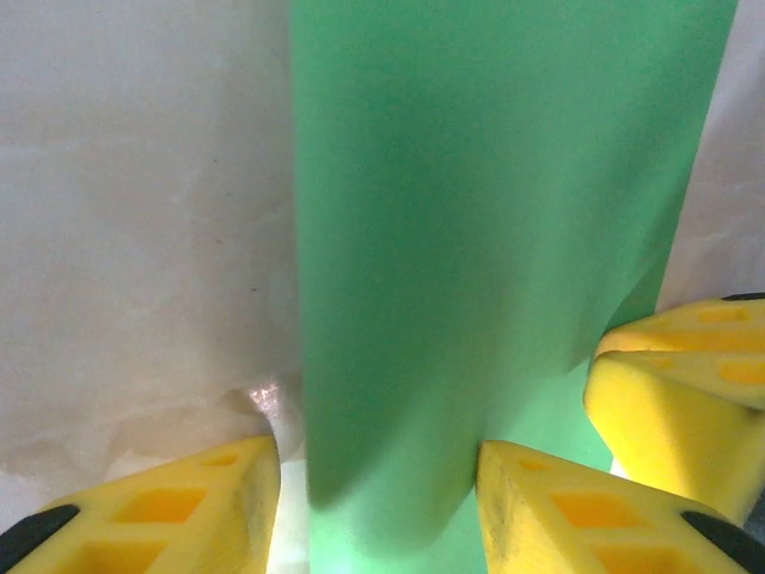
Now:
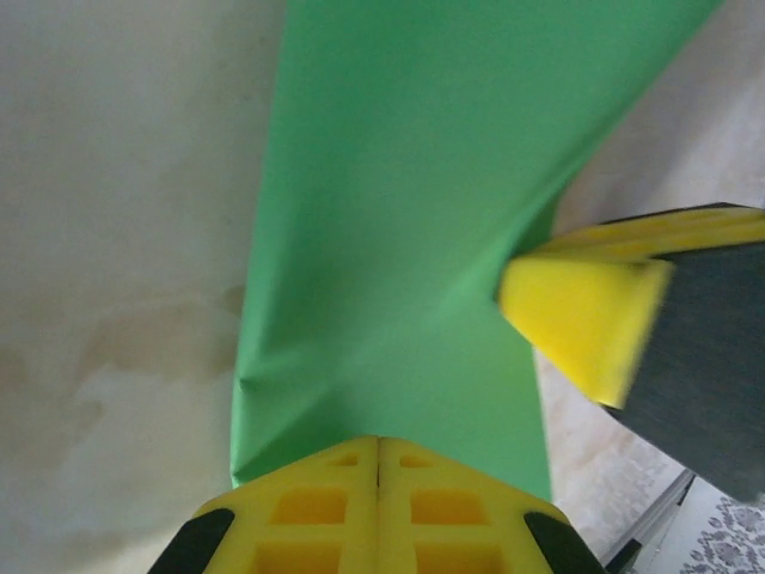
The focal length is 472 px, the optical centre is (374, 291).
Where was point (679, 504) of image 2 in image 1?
out of view
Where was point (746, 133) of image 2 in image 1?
out of view
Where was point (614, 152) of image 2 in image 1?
[707, 211]
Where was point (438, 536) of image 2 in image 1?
on the gripper
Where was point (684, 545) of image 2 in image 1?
out of view
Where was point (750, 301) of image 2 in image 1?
out of view
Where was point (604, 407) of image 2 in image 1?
moved
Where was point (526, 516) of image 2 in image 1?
on the gripper
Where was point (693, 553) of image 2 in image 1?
out of view
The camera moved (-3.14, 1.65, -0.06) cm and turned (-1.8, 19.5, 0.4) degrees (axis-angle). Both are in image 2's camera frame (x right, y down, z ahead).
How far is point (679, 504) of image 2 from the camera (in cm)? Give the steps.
Same point in image 1: out of view, so can't triangulate
Estimated depth ≈ 63.9 cm
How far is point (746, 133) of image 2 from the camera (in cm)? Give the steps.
Same point in image 1: out of view, so can't triangulate
Estimated depth ≈ 21.3 cm
